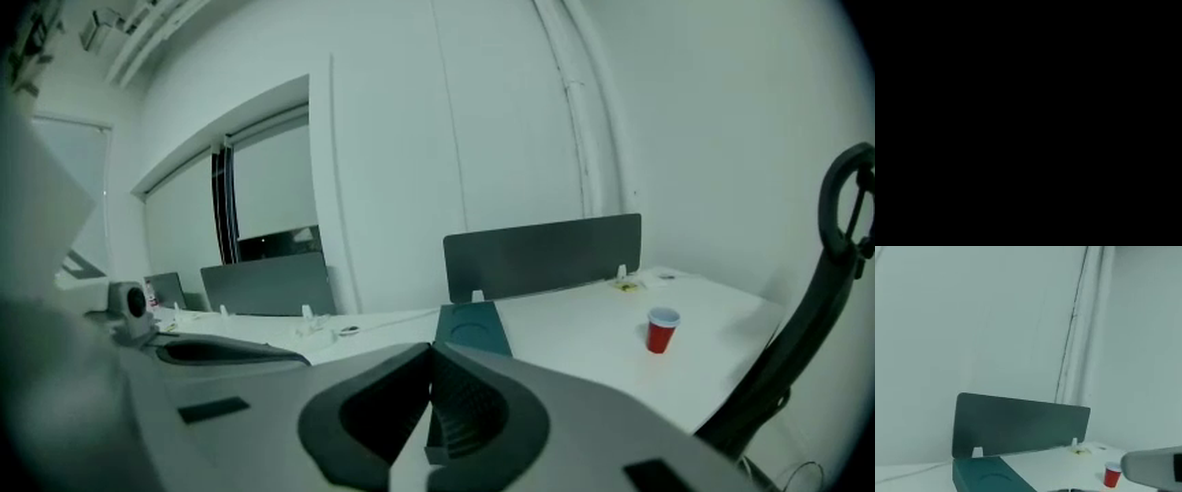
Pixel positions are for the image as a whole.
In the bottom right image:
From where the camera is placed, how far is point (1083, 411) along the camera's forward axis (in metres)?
1.03

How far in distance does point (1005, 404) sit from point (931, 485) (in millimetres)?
385

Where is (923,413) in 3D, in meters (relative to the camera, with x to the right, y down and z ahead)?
(-0.393, 0.146, 0.625)

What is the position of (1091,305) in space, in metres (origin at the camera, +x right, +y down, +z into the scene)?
(0.433, -0.478, 1.229)

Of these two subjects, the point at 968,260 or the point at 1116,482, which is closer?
the point at 1116,482

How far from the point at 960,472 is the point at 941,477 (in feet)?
0.44

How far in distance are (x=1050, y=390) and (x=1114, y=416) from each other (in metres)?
0.48

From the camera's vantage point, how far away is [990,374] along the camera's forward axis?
0.80 m

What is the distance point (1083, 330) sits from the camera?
1207mm

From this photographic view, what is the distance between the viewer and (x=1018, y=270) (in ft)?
2.83

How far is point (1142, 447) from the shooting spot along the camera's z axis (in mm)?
866

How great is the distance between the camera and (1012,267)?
843mm

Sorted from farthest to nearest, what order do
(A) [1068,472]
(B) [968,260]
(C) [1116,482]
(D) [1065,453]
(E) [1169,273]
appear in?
1. (E) [1169,273]
2. (D) [1065,453]
3. (B) [968,260]
4. (A) [1068,472]
5. (C) [1116,482]

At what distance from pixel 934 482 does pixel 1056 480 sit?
0.40 meters

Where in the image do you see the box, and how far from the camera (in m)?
(993, 484), 0.381 m

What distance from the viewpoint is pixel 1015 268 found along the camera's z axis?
851 mm

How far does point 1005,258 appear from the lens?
0.81 m
